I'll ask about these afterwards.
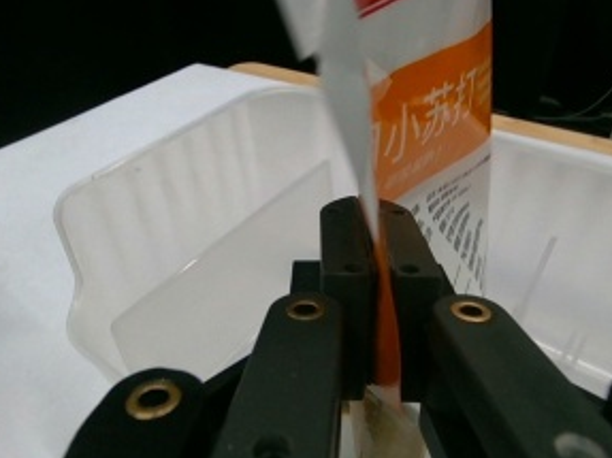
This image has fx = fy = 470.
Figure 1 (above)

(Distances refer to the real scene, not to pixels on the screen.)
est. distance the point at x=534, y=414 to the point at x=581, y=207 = 5.8in.
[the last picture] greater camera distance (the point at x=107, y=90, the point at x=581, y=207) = The point at x=107, y=90.
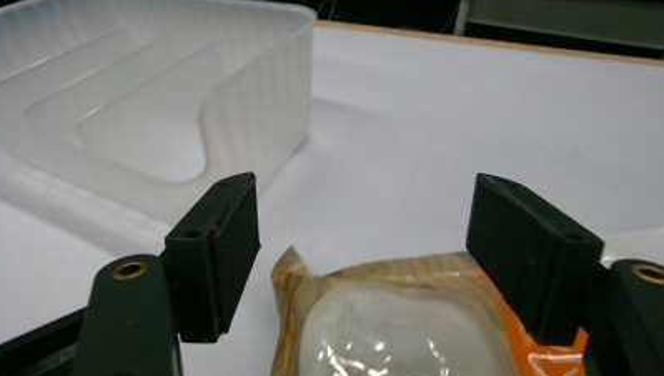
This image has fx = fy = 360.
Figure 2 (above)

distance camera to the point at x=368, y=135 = 11.4in.
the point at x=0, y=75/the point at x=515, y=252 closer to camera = The point at x=515, y=252.
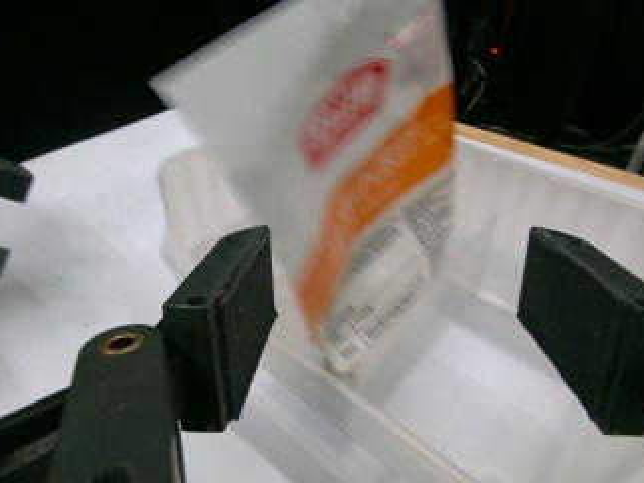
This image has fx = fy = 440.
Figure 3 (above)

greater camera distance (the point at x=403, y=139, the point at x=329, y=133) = The point at x=403, y=139.
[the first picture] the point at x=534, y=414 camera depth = 2.0in.
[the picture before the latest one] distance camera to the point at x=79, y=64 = 11.2in.
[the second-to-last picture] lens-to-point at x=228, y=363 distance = 6.7in.
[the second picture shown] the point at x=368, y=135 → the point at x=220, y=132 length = 5.5in.
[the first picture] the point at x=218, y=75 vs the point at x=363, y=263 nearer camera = The point at x=363, y=263.
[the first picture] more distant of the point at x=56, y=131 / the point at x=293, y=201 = The point at x=56, y=131.
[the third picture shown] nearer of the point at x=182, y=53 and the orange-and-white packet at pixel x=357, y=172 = The orange-and-white packet at pixel x=357, y=172.
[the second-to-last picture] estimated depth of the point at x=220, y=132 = 7.0in.
